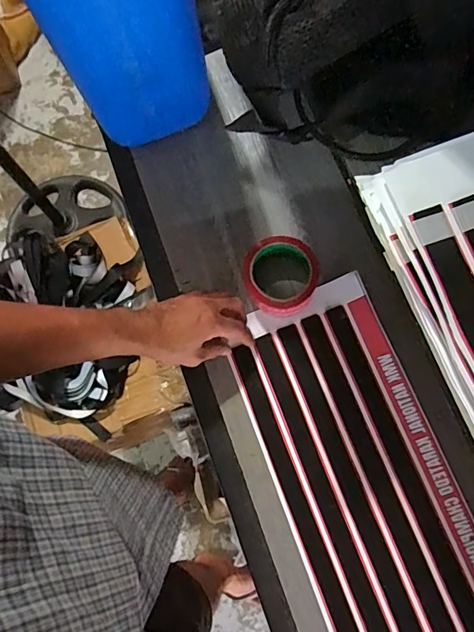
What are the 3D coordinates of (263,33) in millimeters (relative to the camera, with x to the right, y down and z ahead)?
(17, -183, 295)

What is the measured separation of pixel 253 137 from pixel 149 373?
576 millimetres

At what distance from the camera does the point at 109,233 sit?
3.669 ft

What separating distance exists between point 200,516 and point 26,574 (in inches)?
43.89

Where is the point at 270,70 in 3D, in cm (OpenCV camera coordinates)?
(2.2, -16.2, 30.0)

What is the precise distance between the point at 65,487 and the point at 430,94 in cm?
42.0

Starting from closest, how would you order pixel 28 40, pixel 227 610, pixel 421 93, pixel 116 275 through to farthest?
pixel 421 93
pixel 116 275
pixel 227 610
pixel 28 40

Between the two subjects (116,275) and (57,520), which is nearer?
(57,520)

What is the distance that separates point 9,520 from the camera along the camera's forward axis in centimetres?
29.2

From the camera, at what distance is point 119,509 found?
51.9 centimetres

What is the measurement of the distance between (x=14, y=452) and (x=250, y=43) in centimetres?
33.8

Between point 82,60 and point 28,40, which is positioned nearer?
point 82,60

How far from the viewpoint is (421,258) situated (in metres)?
0.305

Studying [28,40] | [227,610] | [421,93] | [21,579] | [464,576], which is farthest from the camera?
[28,40]

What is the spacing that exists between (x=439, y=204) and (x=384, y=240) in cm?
4.2

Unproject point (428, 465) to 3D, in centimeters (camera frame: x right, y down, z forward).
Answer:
(24.1, 18.8, 57.1)

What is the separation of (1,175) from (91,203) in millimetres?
410

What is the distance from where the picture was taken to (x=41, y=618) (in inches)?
10.92

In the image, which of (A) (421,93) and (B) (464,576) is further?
(B) (464,576)

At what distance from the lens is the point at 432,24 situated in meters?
0.301

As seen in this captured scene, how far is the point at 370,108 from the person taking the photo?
13.59 inches

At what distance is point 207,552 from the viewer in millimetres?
1312

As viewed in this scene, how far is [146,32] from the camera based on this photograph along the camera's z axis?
537 mm
